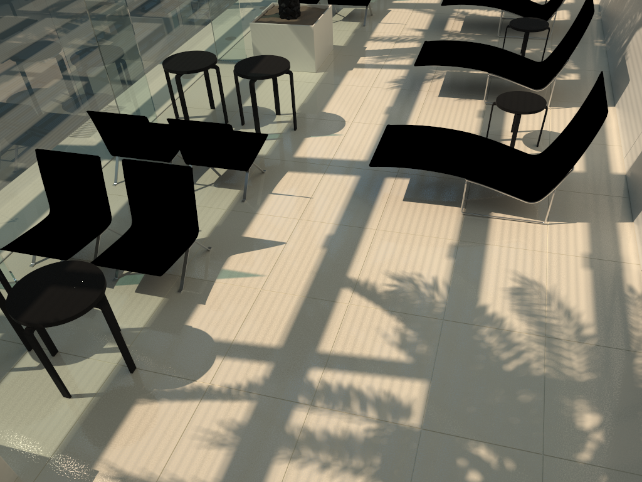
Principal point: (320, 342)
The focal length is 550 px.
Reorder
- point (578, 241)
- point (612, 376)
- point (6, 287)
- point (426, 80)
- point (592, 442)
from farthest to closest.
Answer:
point (426, 80) > point (578, 241) > point (6, 287) > point (612, 376) > point (592, 442)

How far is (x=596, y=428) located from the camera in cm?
381

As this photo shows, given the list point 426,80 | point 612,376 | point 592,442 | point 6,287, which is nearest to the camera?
point 592,442

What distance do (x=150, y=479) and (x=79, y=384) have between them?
44.4 inches

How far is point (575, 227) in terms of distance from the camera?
5406 millimetres

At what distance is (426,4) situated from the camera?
10410mm

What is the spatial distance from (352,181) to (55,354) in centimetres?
360

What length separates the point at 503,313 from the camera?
4.63 meters

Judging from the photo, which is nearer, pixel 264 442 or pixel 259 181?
pixel 264 442

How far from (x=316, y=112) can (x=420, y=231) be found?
2993 millimetres

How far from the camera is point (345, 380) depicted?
4.20 m

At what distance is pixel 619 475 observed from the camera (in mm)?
3560

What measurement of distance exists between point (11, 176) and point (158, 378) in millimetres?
2800

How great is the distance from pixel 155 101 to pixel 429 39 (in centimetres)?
476

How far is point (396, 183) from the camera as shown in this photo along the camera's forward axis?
6.10m

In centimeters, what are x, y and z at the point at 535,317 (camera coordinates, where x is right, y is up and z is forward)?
(180, 21, 458)

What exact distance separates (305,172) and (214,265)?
1.85 meters

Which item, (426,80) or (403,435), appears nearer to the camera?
(403,435)

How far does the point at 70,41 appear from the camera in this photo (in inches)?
227

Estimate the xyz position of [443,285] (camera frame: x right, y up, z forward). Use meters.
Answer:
(1.10, 0.51, 4.90)

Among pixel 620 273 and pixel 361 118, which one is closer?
pixel 620 273

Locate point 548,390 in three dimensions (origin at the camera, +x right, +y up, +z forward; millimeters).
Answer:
(1688, -350, 4059)

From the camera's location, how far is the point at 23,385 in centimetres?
431
